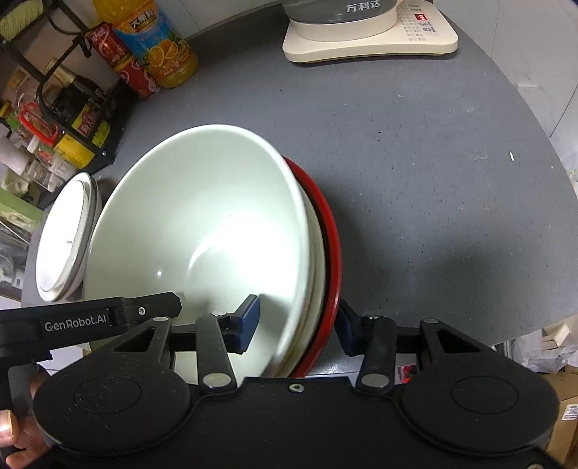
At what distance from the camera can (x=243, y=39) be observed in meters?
0.35

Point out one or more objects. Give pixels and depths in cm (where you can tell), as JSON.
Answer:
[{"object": "pale green bowl", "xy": [202, 224], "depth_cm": 17.6}, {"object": "red bowl", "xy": [331, 253], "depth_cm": 10.9}, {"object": "condiment rack", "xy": [54, 119]}]

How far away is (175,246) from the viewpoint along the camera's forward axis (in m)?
0.18

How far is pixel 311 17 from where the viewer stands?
0.23 metres

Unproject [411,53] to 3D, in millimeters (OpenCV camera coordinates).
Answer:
(134, -216, 238)

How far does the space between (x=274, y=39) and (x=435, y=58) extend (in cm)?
23.8

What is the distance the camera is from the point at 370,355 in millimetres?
68

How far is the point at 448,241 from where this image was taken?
0.18 meters

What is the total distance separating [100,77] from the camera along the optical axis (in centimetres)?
35.4

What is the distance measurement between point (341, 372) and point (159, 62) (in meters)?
0.48

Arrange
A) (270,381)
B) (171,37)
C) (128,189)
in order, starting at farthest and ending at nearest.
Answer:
(171,37), (128,189), (270,381)

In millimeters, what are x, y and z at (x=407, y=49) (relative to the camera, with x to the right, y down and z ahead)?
(124, -212, 228)

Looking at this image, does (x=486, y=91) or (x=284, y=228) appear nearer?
(x=284, y=228)

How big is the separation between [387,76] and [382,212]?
0.541 ft

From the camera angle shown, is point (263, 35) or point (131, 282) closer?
point (131, 282)

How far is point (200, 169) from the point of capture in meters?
0.15

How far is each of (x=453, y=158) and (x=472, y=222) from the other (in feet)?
0.20

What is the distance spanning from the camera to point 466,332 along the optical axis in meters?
0.16
